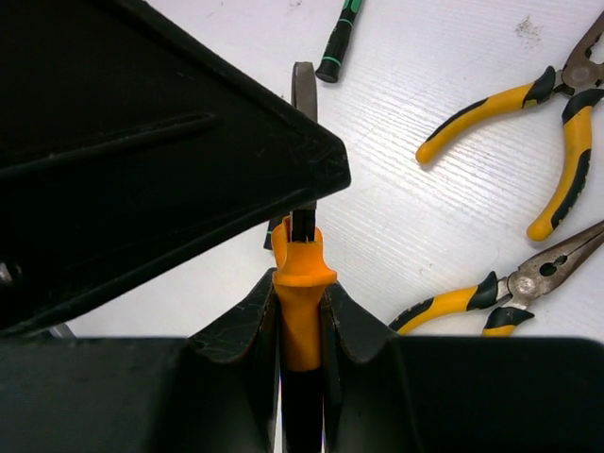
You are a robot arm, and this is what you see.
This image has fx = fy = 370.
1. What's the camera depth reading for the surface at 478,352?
1.3 inches
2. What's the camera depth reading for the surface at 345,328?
3.3 inches
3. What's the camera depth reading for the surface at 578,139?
8.4 inches
